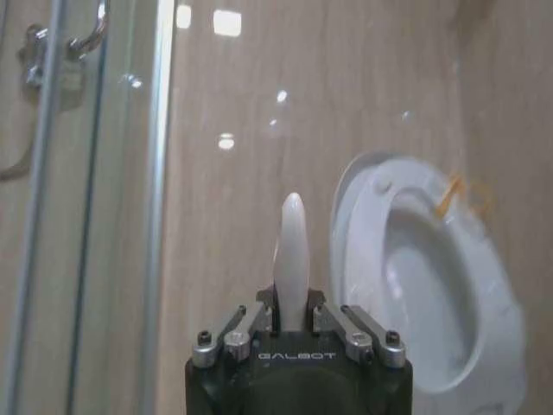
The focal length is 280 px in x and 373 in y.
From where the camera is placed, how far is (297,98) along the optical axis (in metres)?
0.974

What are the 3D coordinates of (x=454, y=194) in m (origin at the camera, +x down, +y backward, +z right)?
(-0.030, -0.638, 0.409)

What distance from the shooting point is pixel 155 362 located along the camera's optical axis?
0.753m

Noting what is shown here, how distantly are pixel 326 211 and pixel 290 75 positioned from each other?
37.9 cm

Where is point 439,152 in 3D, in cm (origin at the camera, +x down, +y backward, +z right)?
(-16.9, -105.1, 61.3)

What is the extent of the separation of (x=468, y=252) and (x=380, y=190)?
0.702 feet

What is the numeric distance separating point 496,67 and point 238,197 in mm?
965

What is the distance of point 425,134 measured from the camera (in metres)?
1.056

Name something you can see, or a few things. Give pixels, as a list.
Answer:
- thin white stick toilet brush (292, 259)

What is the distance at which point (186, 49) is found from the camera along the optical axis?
918mm

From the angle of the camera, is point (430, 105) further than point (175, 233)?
Yes

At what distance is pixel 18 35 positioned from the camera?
79.6cm

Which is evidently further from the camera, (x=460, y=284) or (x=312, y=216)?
(x=312, y=216)

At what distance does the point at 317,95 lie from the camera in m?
0.990

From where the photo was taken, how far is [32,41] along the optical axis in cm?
74.8

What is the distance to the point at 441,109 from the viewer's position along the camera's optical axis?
3.583ft

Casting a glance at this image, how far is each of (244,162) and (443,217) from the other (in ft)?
1.893

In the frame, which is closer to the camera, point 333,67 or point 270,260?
point 270,260
